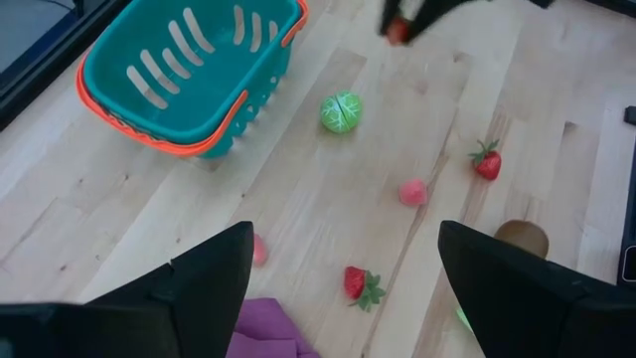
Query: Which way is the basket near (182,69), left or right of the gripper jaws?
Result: To center on the basket near (182,69), the arm must translate left.
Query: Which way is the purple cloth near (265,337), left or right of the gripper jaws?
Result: To center on the purple cloth near (265,337), the arm must translate left.
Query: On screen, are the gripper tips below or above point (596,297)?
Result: The gripper tips appear above point (596,297) in the shot.
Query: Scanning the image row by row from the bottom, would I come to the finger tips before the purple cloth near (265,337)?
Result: No.
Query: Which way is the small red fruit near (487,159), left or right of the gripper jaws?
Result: To center on the small red fruit near (487,159), the arm must translate right.
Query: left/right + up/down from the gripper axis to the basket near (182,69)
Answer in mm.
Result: To center the basket near (182,69) on the tool axis, the gripper moves 195 mm left and 51 mm up.
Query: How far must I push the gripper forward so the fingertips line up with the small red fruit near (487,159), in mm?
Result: Depth-wise, along the approach, the small red fruit near (487,159) lies in front of the fingers by 268 mm.
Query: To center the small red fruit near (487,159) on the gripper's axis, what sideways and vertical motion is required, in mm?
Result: The in-plane displacement from the gripper axis to the small red fruit near (487,159) amounts to 186 mm right and 49 mm down.
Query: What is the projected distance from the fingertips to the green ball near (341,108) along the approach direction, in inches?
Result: The forward distance from the fingertips along the gripper's axis to the green ball near (341,108) is 11.2 in.
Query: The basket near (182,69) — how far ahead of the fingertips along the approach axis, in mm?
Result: In the pointing direction, the distance still to close between the jaws and the basket near (182,69) is 353 mm.
